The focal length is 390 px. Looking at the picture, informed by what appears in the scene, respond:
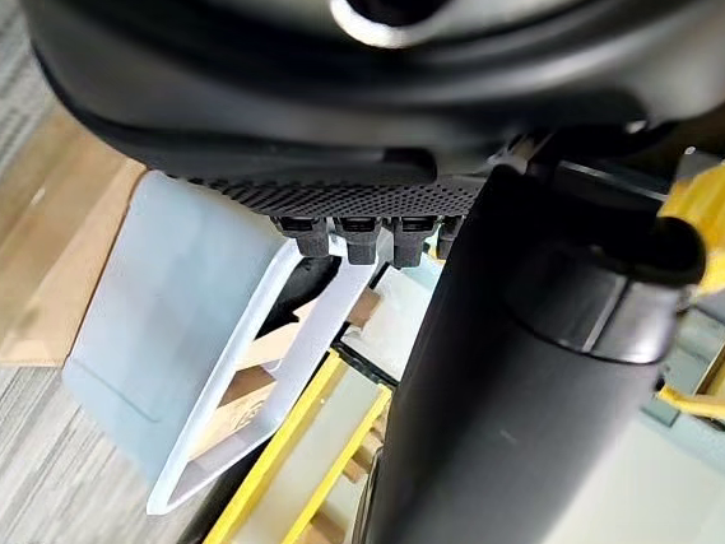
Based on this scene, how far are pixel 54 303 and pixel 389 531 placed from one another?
0.694 m

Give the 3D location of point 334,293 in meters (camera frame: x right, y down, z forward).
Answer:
(-0.060, 0.048, 0.843)

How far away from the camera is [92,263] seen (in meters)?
0.621

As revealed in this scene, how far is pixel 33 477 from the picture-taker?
0.928 m

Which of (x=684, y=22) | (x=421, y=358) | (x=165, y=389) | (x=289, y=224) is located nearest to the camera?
(x=684, y=22)

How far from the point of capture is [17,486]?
897 millimetres

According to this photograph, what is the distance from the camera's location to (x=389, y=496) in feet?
0.262

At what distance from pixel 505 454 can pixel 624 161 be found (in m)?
0.048

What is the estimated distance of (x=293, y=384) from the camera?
88.3cm

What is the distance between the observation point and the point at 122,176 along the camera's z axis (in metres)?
0.599

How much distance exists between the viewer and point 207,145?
0.063m

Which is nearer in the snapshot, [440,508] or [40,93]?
[440,508]

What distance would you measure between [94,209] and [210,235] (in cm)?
17.3

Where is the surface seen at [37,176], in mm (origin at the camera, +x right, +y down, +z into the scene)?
(-473, -138, 605)

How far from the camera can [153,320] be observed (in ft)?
1.961

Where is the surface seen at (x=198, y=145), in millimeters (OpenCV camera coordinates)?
(-25, -20, 63)

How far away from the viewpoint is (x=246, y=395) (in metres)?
0.718

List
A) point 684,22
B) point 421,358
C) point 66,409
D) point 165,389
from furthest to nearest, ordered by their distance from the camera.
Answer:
point 66,409 → point 165,389 → point 421,358 → point 684,22

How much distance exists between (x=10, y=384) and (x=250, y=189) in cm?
97.0

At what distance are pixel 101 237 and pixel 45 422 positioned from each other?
55.8 centimetres

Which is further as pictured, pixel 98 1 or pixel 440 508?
pixel 440 508

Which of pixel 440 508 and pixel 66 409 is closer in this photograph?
pixel 440 508
